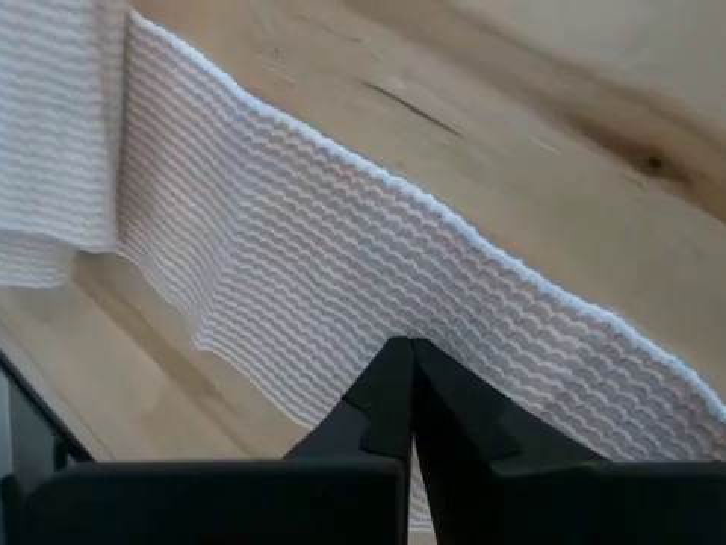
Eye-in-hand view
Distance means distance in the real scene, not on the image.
point-to-point distance pixel x=595, y=177–pixel x=280, y=179: 0.07m
point-to-point distance the flat strip seen at x=327, y=259–pixel x=524, y=124: 0.05m
point-to-point distance pixel x=392, y=271–pixel x=77, y=153: 0.09m
point-to-point distance pixel x=493, y=28–pixel x=389, y=359: 0.06m
